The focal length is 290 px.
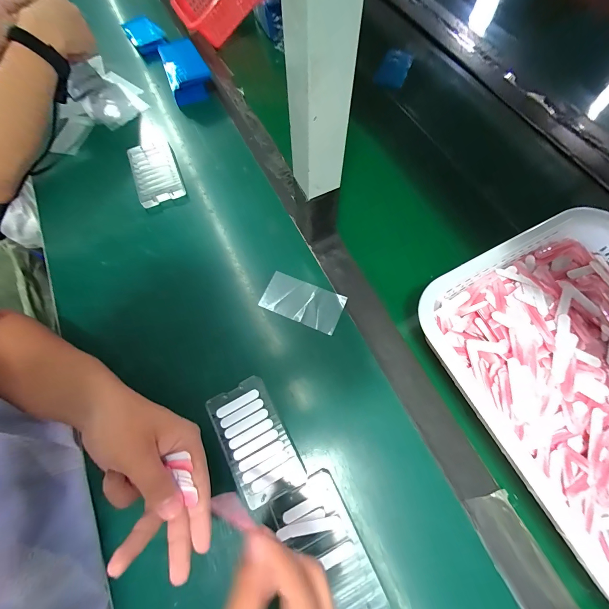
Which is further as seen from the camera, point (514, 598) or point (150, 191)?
point (150, 191)

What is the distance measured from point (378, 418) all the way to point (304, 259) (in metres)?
0.225

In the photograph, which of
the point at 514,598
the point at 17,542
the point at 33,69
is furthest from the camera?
the point at 33,69

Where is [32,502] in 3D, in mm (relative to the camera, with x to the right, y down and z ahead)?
(-233, 170, 247)

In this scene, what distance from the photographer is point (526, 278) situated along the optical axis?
32.7 centimetres

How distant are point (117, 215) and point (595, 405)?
626mm

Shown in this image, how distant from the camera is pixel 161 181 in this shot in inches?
17.48

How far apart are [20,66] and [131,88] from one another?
0.156 m

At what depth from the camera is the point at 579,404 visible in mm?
272

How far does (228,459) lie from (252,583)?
0.125 m

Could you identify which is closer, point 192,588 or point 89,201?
point 192,588

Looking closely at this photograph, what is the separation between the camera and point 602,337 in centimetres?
30.8

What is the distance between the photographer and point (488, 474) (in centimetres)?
30.1

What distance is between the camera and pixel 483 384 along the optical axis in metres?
0.288

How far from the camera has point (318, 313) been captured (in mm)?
373

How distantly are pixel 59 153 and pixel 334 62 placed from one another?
527mm

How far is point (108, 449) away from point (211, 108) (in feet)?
1.762

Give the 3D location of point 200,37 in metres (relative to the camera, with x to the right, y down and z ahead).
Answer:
(-0.201, -0.515, 0.555)

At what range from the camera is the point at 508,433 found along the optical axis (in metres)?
0.275

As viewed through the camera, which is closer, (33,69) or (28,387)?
(28,387)

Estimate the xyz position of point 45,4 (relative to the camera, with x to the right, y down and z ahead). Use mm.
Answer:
(-433, -502, 482)

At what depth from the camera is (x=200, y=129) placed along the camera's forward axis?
1.644 feet

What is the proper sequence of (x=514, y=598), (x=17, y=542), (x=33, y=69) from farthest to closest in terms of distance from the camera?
(x=33, y=69) > (x=514, y=598) > (x=17, y=542)
